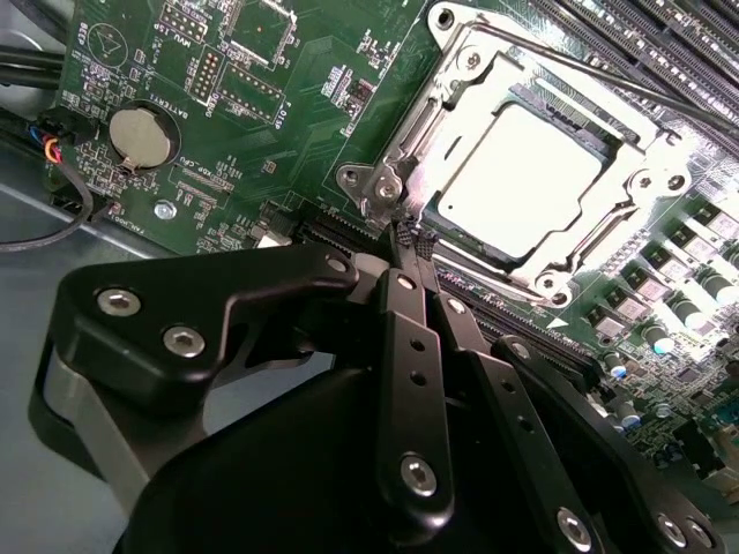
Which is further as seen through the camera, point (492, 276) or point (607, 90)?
point (492, 276)

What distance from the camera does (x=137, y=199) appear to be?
166 millimetres

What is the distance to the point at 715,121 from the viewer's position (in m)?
0.138

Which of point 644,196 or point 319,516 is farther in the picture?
point 644,196

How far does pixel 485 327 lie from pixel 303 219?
8.6 cm

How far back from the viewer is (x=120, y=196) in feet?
0.546

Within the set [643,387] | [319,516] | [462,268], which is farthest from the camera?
[643,387]

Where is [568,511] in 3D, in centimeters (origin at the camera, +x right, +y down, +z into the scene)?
(3.0, 3.5, 6.7)

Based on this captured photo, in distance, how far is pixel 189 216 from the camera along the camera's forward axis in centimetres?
16.9

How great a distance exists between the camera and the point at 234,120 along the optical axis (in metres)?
0.150

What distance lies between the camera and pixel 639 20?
4.95 inches

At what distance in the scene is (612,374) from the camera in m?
0.187

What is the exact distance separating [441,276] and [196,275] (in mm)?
107

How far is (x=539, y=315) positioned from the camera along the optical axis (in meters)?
0.184

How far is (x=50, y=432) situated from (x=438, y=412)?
0.221 feet

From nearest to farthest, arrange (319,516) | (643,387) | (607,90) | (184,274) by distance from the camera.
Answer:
(319,516), (184,274), (607,90), (643,387)

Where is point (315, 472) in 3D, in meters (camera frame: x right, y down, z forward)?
(-0.008, 0.030, 0.068)

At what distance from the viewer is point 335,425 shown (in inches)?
3.04

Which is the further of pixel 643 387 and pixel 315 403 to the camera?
pixel 643 387

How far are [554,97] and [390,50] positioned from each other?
0.052 meters

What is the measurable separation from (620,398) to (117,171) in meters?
0.228

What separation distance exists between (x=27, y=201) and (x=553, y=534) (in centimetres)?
18.6

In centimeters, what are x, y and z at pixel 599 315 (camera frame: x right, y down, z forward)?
(9.0, 1.6, 17.7)
